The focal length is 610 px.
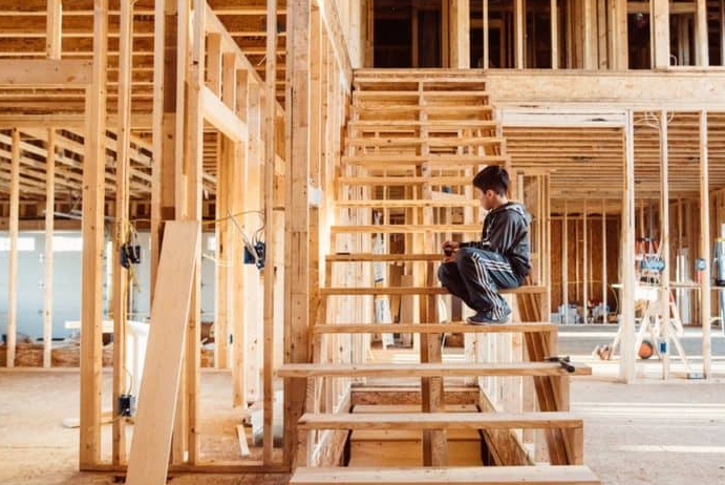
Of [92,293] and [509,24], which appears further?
[509,24]

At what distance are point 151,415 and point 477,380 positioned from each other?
11.1 feet

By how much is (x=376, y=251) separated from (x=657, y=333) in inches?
191

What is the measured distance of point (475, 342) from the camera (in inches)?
208

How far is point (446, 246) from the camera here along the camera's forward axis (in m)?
3.71

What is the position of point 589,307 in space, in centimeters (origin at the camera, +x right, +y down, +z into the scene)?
(557, 159, 1520)

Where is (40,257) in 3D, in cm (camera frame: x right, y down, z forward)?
(-741, 35, 1394)

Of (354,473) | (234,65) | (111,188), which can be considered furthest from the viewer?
(111,188)

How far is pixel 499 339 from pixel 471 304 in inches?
56.9

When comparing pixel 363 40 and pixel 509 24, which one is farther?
pixel 509 24

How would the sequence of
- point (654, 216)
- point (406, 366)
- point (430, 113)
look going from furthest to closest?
point (654, 216), point (430, 113), point (406, 366)

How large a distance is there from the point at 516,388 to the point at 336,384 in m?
1.28

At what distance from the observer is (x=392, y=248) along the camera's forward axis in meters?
13.1

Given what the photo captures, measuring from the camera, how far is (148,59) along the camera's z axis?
19.3 feet

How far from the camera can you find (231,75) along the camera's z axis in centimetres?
505

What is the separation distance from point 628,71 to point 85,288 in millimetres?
6113

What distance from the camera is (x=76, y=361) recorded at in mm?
7828

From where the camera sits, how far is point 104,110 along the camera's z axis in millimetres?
3531

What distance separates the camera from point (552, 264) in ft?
51.9

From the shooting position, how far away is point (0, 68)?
355 cm

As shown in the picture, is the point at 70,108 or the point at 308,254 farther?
the point at 70,108

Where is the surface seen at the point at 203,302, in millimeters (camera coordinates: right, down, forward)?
(-3563, 1349, 13595)

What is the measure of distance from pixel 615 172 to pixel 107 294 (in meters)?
9.83
